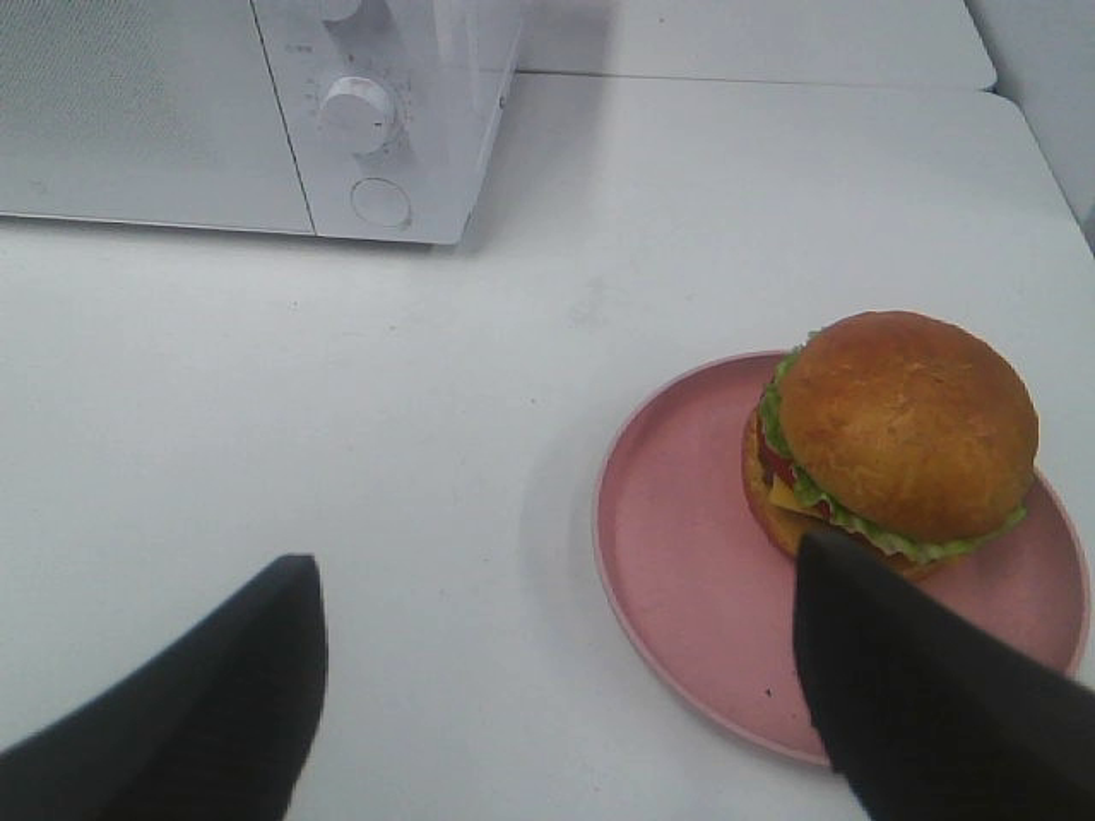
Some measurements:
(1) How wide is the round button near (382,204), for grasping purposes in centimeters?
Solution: 4
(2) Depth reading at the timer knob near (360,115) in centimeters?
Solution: 45
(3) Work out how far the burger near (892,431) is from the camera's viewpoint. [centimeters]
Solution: 35
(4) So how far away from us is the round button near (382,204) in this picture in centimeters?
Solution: 52
